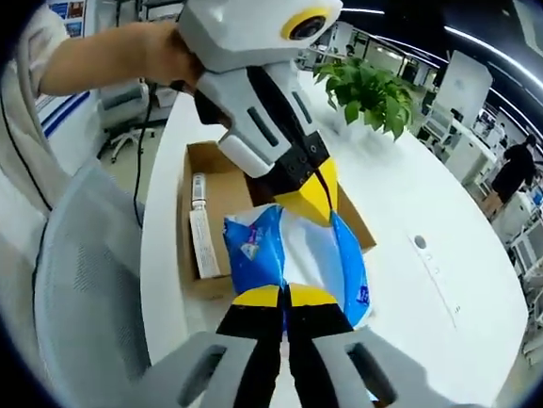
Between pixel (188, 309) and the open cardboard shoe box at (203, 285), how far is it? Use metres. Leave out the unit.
0.085
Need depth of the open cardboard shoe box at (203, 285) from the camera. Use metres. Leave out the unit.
0.220
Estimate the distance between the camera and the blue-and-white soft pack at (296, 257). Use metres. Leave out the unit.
0.136
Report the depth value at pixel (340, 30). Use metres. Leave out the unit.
4.140
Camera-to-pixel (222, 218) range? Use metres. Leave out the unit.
0.373
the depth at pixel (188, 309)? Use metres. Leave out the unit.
0.256
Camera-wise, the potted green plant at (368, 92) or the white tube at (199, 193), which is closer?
white tube
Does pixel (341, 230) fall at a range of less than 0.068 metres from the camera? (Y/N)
N
